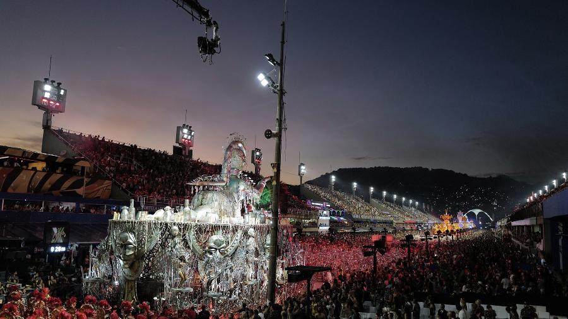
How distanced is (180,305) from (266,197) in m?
8.32

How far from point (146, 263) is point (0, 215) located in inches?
560

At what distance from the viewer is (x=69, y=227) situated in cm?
2148

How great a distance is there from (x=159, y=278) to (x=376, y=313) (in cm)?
767

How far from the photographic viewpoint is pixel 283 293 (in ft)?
54.6

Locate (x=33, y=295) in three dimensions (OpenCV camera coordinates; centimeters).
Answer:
(-675, 366, 1045)

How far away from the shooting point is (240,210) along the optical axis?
1678 cm

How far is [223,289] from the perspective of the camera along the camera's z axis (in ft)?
46.1

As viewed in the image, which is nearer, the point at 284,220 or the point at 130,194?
the point at 284,220

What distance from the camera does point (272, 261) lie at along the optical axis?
1019cm

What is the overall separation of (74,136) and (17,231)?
13673 millimetres

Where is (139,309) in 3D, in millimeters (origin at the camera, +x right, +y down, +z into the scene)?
(-4523, 4700, 12117)

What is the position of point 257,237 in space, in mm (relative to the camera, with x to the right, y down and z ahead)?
(-1054, 3135, 15609)

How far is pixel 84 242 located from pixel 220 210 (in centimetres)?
1437

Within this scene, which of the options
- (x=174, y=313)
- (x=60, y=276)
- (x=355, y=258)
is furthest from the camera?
(x=355, y=258)

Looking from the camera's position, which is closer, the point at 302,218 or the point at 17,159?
the point at 17,159

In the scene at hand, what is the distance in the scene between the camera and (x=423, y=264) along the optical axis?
22.3 m

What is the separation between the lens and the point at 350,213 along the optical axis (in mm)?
77875

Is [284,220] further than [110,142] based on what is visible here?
No

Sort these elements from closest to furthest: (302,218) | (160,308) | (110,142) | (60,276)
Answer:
(160,308)
(60,276)
(110,142)
(302,218)

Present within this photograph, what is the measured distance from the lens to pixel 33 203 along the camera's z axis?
83.5ft

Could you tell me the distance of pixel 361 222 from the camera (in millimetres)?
72125

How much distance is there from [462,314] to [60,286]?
15.4 m
